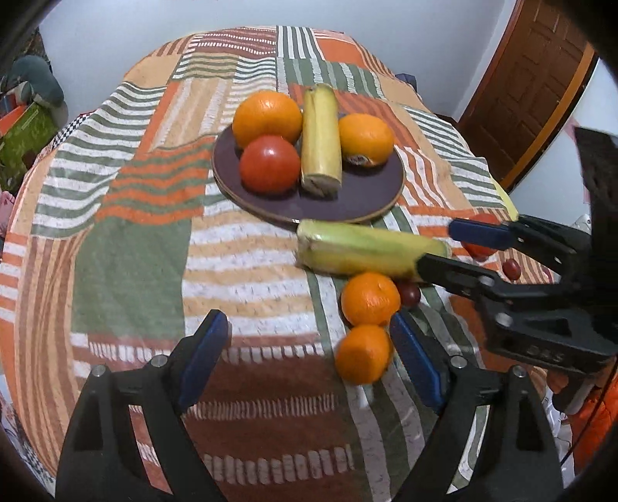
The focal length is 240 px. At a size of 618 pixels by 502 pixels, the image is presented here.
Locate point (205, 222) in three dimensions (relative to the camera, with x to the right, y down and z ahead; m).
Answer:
(-0.083, -0.021, 0.174)

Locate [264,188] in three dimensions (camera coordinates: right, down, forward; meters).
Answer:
(-0.036, -0.048, 0.183)

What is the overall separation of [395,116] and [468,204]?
190mm

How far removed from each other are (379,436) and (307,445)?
0.125 ft

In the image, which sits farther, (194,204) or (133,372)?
(194,204)

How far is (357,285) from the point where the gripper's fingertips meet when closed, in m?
0.033

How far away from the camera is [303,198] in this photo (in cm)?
20.4

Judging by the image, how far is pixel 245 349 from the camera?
0.125 meters

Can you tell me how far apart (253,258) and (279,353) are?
6.8 cm

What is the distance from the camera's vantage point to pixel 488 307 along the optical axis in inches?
3.41

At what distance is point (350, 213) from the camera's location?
0.627ft

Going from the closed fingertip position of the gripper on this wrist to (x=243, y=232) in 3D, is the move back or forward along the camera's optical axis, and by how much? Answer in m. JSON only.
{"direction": "forward", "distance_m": 0.041}

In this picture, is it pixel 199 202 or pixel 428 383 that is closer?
pixel 428 383

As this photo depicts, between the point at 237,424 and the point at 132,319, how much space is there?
9.4 cm

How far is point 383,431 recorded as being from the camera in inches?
3.71

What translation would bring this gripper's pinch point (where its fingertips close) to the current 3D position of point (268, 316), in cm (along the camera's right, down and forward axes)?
(-2.6, 0.7, 1.2)

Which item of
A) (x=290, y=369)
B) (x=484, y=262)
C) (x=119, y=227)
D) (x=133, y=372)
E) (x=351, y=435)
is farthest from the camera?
(x=484, y=262)

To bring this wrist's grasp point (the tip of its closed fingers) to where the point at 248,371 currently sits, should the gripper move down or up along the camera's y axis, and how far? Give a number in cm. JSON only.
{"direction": "down", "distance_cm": 3.5}

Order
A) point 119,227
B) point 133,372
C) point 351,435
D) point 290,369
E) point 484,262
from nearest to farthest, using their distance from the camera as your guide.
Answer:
point 133,372 < point 351,435 < point 290,369 < point 119,227 < point 484,262

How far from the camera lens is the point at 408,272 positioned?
0.503ft

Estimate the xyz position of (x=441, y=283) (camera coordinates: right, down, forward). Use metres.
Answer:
(0.079, 0.021, 0.126)

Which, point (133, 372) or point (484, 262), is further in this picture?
point (484, 262)

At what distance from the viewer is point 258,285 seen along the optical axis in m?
0.152

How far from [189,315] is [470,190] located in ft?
1.152

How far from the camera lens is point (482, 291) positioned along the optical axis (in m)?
0.097

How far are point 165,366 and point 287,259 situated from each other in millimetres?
112

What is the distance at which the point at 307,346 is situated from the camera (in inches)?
5.30
